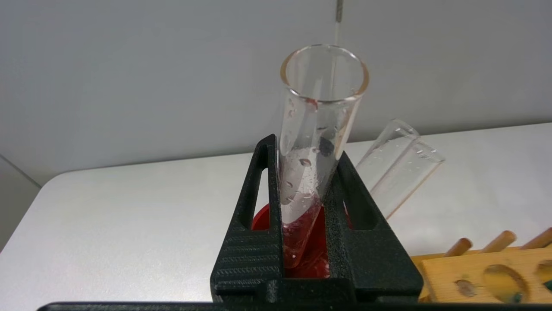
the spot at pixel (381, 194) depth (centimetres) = 15.1
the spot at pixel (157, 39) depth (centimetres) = 25.8
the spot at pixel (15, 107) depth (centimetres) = 30.0
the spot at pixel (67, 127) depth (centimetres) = 32.4
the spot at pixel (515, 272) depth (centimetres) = 16.1
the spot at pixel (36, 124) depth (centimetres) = 32.0
